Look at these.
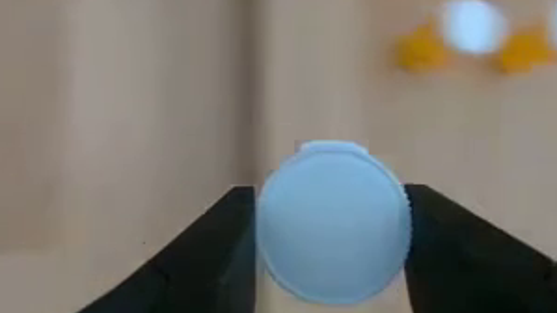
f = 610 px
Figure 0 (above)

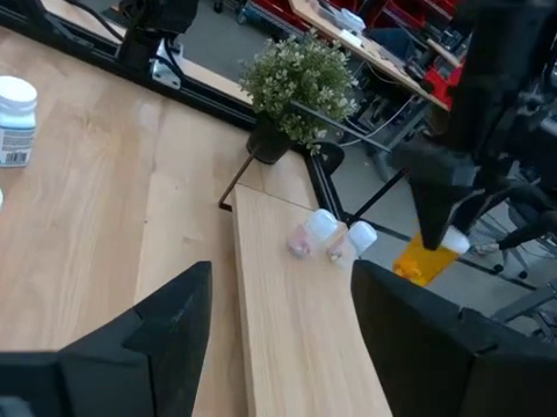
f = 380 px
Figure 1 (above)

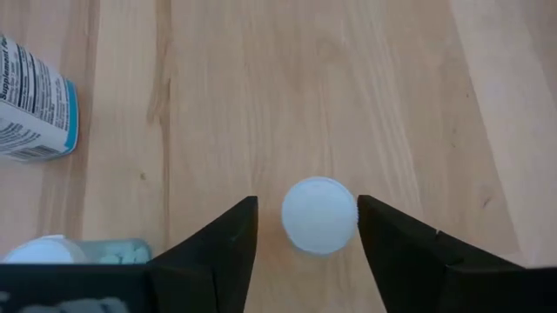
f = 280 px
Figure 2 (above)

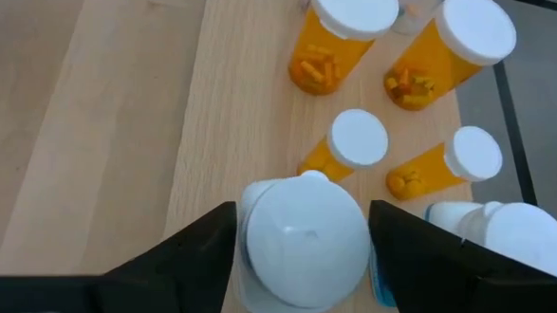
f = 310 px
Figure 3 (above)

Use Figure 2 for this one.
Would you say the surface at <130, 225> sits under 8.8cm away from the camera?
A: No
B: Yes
A
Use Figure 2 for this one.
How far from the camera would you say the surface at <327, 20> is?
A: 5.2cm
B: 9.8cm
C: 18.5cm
C
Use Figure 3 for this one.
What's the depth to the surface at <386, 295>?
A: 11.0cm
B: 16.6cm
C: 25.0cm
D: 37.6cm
B
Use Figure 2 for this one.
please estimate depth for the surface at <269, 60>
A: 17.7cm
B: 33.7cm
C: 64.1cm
A
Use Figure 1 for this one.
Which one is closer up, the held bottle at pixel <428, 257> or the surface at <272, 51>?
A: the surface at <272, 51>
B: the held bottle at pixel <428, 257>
B
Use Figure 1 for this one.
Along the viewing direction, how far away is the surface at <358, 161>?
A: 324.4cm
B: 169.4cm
A
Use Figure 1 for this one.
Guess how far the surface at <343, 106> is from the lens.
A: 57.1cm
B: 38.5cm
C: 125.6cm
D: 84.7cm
A
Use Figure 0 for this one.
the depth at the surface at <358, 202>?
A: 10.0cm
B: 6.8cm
A
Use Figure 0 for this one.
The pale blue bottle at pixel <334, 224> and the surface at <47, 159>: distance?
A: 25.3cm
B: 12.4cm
A
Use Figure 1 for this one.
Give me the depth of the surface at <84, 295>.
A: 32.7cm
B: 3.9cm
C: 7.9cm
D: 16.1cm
A
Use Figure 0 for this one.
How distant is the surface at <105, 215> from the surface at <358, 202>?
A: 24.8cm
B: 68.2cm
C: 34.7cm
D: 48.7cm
A
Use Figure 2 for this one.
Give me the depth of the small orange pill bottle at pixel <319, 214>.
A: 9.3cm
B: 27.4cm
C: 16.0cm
A
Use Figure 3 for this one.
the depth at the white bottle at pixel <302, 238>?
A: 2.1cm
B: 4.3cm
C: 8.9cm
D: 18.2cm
C
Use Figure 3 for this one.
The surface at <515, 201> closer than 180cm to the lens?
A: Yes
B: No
A
